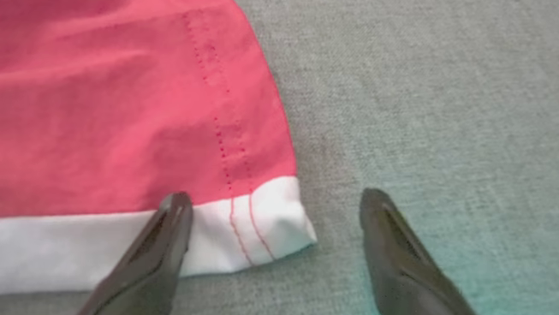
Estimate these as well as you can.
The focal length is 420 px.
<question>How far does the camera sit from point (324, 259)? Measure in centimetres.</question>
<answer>Somewhere near 10.4 centimetres.</answer>
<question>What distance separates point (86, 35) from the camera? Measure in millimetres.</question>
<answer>Roughly 130 millimetres from the viewpoint.</answer>
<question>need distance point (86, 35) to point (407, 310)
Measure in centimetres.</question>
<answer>Approximately 12.0 centimetres.</answer>
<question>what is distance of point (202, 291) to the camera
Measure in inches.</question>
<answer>The depth is 3.8 inches.</answer>
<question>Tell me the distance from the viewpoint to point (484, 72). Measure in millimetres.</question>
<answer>Point (484, 72) sits about 145 millimetres away.</answer>
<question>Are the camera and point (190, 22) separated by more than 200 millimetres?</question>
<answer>No</answer>
